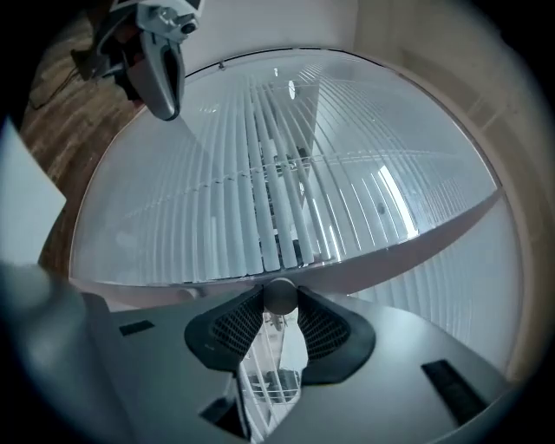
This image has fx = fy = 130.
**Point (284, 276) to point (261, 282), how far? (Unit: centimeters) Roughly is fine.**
2 centimeters.

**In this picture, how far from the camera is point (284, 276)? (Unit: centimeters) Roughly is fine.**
11 centimeters.

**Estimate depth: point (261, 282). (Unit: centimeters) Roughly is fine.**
12 centimeters.

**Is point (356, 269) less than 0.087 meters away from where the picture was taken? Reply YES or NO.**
NO.

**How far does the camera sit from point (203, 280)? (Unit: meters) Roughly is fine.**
0.13 meters.

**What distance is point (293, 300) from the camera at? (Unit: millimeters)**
102 millimeters.

